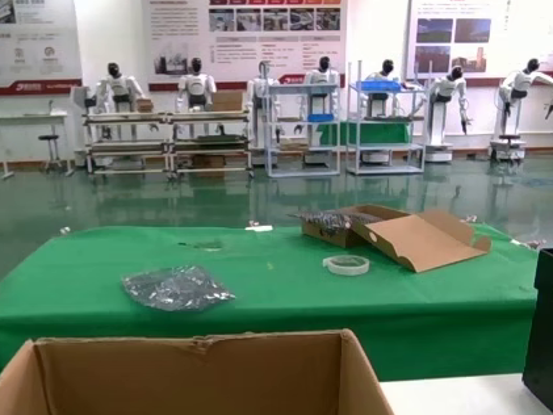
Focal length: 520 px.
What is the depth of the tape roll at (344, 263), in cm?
105.1
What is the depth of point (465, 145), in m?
7.088
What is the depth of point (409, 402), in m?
0.571
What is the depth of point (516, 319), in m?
0.905
